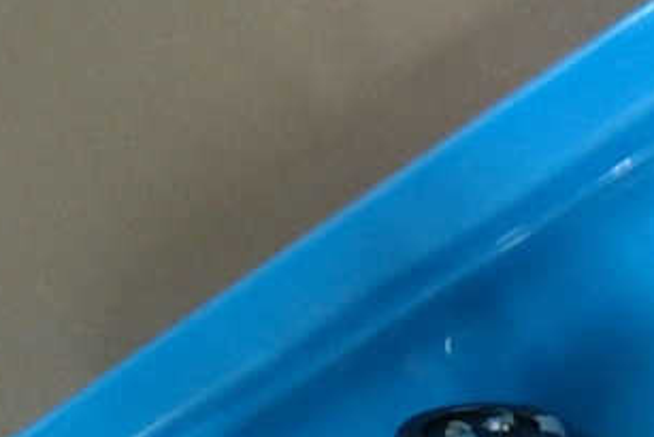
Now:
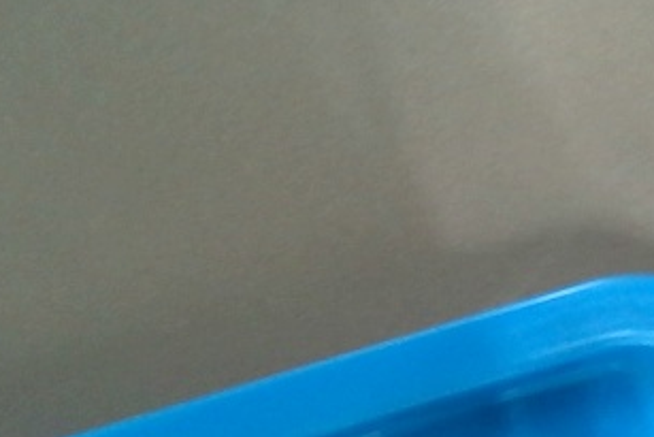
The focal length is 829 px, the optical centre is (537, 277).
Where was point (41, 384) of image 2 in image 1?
[291, 173]
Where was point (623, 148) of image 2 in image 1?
out of view
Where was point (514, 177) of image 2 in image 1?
out of view
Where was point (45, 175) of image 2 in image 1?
out of view
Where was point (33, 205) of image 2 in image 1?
out of view
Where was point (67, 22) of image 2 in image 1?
out of view
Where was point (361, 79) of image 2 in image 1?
out of view
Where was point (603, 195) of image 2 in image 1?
out of view
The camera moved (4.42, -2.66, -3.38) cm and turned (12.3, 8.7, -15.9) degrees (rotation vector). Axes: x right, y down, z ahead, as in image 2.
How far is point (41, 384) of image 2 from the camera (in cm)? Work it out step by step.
In image 1: (291, 173)
Lens distortion: small
Corrected for the turn = (291, 173) rotated by (-12.3, -8.7, 15.9) degrees = (167, 265)
Disparity in x = 167 − 41 = 126 px
Pixels from centre = 167 − 537 = -370 px
Depth = (focal length × move right − pixels from centre × move ahead) / disparity = (829 × 4.42 − (-370) × (-3.38)) / 126 = (3664.18 − 1250.6) / 126 = 2413.58 / 126 = 19.2 cm
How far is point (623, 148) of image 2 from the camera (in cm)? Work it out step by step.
In image 1: out of view, so can't triangulate
Depth ≈ 18.7 cm
